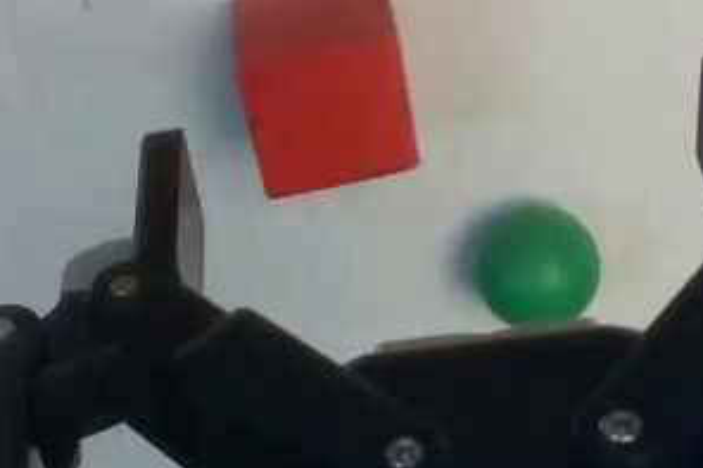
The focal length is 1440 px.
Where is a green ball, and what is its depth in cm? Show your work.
Position in the image: (535, 264)
Opposite edges: (475, 266), (596, 258)
Span in pixels = √((596 - 475)² + (266 - 258)²) = 121 px
Real span ≈ 4.1 cm
Distance from the camera = focal length × real span / span in pixels = 1440 × 4.1 / 121 = 48.8 cm
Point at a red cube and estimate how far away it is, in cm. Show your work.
Position in the image: (319, 46)
Opposite edges: (244, 98), (402, 66)
Span in pixels = √((402 - 244)² + (98 - 66)²) = 161 px
Real span ≈ 4.8 cm
Distance from the camera = focal length × real span / span in pixels = 1440 × 4.8 / 161 = 42.9 cm
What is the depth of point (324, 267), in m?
0.530
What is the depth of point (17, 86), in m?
0.481
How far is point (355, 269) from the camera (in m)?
0.531
